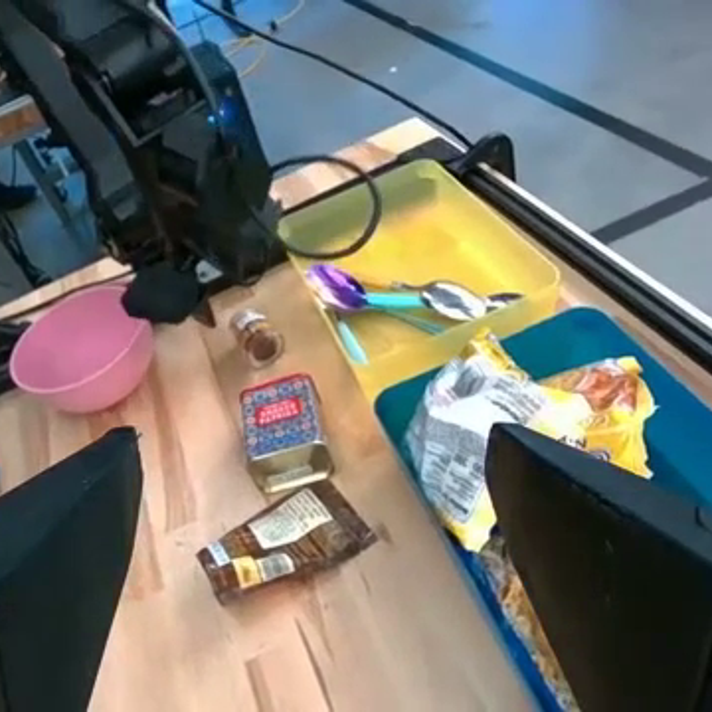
Query: The length of the packet located at <307, 533> is what (cm)?
Result: About 12.0 centimetres.
Query: Say the depth of the packet located at <307, 533>. (in cm)
Result: About 48.6 centimetres.
Query: Depth estimate for the yellow tray located at <444, 238>, please. (in cm)
Result: About 69.1 centimetres.
Query: Hey, which is nearer the camera, the small jar located at <260, 339> or the snack bag located at <608, 382>?
Result: The snack bag.
